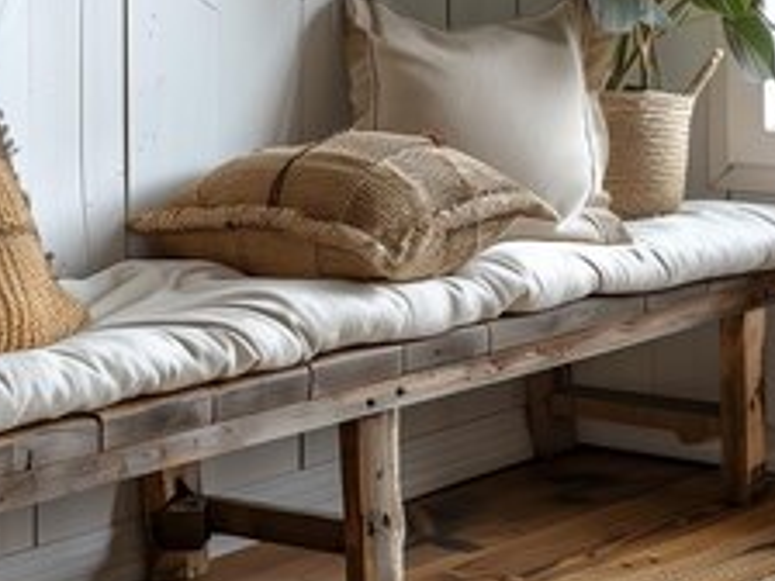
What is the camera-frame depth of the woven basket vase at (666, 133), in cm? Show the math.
Opposite edges: (717, 50), (672, 214)
Physical size parallel to the image plane ≈ 28.2 cm
Size in the image = sqrt((717 - 672)^2 + (214 - 50)^2) = 170 px
Focal length ≈ 2850 px
Distance from the camera = focal length * physical size / size in the image = 2850 * 28.2 / 170 = 472.8 cm
